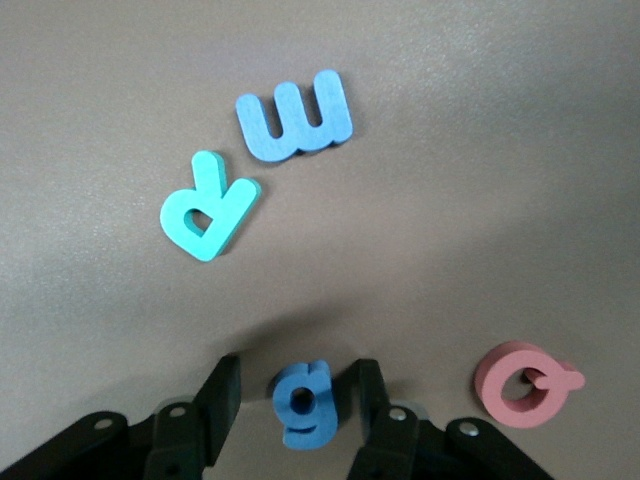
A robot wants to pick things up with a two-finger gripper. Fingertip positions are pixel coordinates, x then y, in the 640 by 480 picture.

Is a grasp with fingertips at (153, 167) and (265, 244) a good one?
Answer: Yes

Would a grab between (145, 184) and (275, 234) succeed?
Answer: Yes

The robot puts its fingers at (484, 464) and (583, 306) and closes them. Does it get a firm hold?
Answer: Yes

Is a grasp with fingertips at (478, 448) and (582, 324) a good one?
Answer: Yes

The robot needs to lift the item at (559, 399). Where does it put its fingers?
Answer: [[465, 425], [580, 331]]

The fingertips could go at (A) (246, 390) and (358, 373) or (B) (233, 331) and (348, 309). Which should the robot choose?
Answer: A

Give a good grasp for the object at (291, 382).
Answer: [[250, 411], [362, 391]]

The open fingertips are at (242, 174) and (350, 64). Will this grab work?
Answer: No

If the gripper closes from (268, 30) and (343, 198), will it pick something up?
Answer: Yes

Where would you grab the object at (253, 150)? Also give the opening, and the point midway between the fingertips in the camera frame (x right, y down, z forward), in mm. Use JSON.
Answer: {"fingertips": [[276, 53], [313, 185]], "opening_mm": 47, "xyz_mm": [-10, -43, 136]}

